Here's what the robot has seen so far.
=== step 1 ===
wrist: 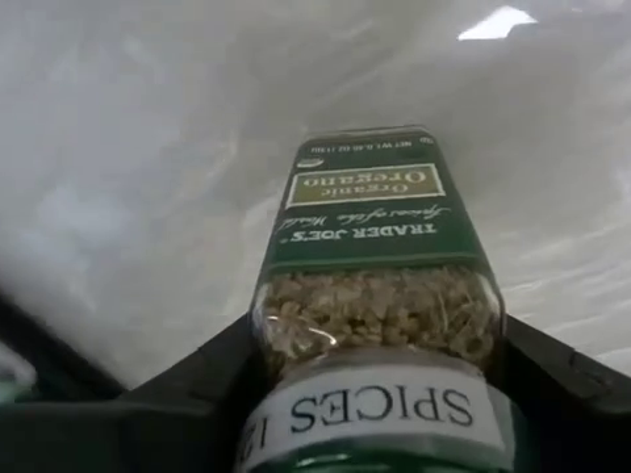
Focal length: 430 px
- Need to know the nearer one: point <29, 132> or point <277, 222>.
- Point <277, 222>.
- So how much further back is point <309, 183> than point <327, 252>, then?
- 2.5 cm.
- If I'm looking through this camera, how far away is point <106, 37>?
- 13.4 cm.
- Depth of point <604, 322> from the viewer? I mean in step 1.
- 16.2 cm.
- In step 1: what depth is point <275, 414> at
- 6.1 cm.
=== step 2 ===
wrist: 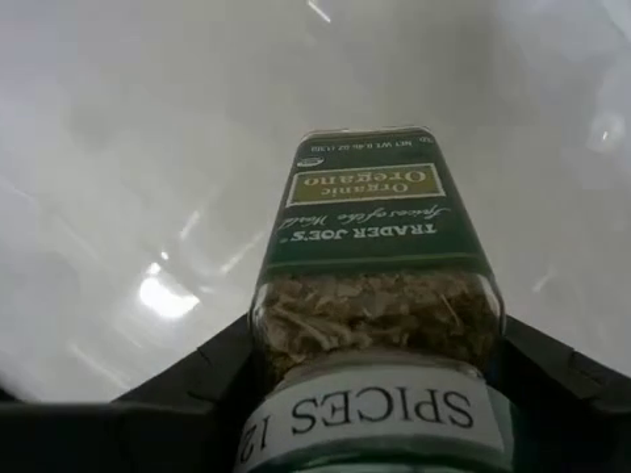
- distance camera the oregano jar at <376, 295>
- 6.5 cm.
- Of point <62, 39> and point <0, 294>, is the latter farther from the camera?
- Yes.
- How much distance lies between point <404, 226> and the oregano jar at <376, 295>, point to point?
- 1.8 cm.
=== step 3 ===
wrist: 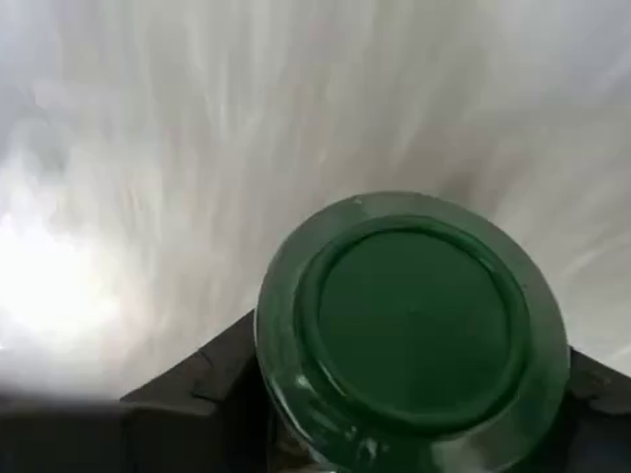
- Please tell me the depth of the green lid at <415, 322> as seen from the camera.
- 5.5 cm.
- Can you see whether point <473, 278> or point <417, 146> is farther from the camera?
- Point <417, 146>.
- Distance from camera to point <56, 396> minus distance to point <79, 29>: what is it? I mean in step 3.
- 12.7 cm.
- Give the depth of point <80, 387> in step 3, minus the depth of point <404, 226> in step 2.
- 12.7 cm.
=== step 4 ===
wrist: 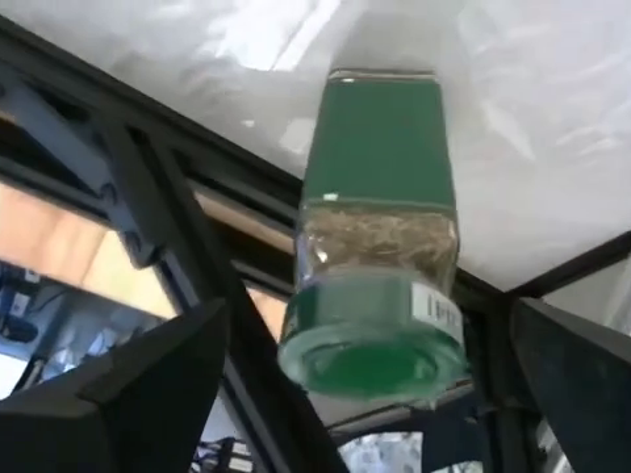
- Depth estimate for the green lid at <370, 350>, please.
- 10.3 cm.
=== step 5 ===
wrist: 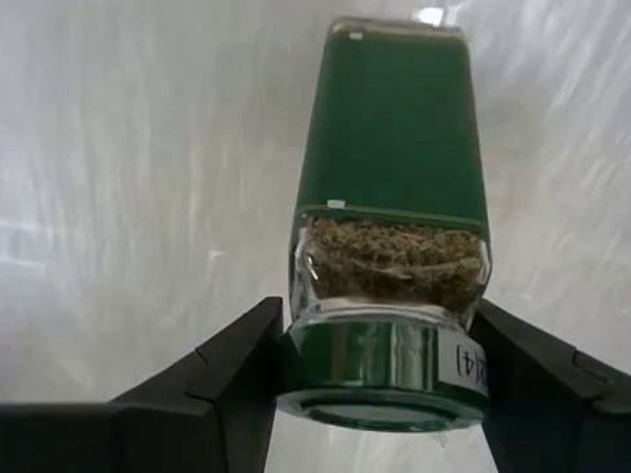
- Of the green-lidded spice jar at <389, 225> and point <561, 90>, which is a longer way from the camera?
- Point <561, 90>.
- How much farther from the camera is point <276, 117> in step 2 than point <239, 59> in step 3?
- 9.6 cm.
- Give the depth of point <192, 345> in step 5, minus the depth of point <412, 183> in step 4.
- 9.4 cm.
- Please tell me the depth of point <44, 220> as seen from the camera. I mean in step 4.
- 26.2 cm.
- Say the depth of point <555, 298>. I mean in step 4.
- 24.8 cm.
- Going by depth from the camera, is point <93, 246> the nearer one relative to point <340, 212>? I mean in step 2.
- No.
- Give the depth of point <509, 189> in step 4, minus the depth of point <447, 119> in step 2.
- 4.6 cm.
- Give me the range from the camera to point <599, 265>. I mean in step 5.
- 17.9 cm.
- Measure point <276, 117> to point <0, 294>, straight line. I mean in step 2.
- 24.1 cm.
